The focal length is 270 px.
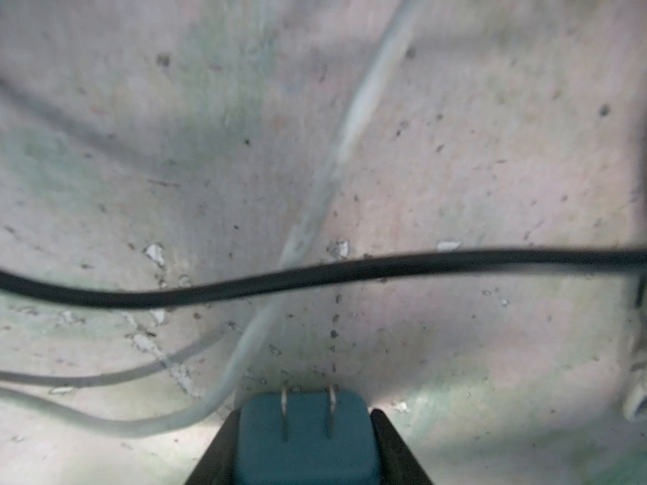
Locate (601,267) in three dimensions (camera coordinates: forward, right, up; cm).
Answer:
(8.6, 8.2, -0.7)

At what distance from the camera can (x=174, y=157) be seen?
0.06 meters

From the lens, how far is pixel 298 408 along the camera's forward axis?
8.0 cm

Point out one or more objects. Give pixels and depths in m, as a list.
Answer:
- teal plug adapter (305, 445): 0.070 m

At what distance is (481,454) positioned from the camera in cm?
11.9

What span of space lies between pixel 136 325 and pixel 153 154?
0.139 feet

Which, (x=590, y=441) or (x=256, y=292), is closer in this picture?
(x=256, y=292)

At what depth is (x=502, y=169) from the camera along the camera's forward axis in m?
0.07

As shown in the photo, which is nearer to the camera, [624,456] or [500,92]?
[500,92]

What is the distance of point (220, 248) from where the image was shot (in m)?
0.06

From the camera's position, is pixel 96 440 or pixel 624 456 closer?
pixel 96 440

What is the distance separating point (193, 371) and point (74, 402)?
0.121 ft

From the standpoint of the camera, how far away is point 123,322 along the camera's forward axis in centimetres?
6.7

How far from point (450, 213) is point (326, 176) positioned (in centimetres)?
3.3

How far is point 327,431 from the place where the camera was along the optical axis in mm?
74

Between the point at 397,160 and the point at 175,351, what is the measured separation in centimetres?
7.5

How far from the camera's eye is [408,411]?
9.9 centimetres

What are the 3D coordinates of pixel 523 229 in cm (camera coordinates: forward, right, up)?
(7.7, 5.3, 0.3)
